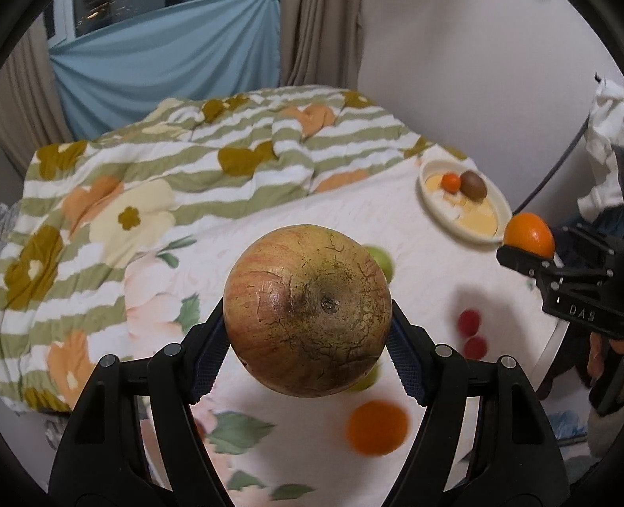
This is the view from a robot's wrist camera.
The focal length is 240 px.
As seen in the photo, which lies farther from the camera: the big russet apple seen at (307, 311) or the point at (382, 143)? the point at (382, 143)
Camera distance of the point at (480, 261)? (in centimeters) approximately 31.4 centimeters
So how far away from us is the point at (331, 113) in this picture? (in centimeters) approximately 85.2 centimeters
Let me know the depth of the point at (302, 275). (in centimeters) approximately 7.8 centimeters
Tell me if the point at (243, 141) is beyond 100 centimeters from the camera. no
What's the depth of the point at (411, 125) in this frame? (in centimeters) approximately 101.7 centimeters
